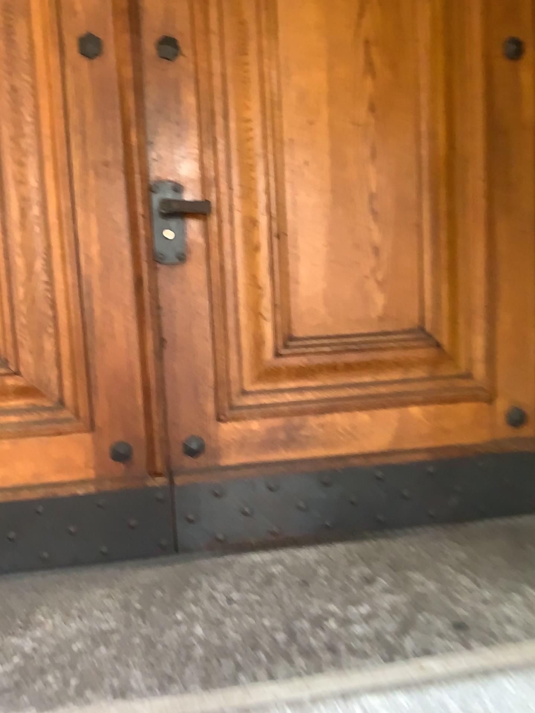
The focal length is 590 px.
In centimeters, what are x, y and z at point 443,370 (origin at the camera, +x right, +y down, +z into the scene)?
(54, 7, 180)

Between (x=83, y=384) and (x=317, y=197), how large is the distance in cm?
85

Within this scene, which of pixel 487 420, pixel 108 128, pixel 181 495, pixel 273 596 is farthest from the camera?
pixel 487 420

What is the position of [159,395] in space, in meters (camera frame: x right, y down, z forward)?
(-0.30, 0.13, 1.67)

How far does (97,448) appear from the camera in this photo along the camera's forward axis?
1.67 meters

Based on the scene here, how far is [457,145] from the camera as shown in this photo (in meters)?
1.74

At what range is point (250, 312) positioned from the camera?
1.70m

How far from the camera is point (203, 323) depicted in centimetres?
168

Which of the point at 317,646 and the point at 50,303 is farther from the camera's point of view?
the point at 50,303

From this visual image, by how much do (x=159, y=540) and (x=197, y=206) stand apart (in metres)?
0.96

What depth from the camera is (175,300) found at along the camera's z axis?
1.66m

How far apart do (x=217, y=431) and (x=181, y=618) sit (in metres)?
0.52

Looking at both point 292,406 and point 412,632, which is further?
point 292,406

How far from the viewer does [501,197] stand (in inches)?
70.0

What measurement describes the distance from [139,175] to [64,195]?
207 mm

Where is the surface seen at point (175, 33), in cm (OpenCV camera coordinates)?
(-24, -85, 159)

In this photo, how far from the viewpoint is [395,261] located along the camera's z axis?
68.8 inches

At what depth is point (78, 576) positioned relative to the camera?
159cm

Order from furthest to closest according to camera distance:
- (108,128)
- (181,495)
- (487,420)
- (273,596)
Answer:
(487,420), (181,495), (108,128), (273,596)

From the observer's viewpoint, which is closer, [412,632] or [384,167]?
[412,632]

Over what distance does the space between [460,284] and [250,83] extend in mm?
839

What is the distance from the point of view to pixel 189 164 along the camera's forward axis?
5.35 ft

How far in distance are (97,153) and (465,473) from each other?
4.68ft
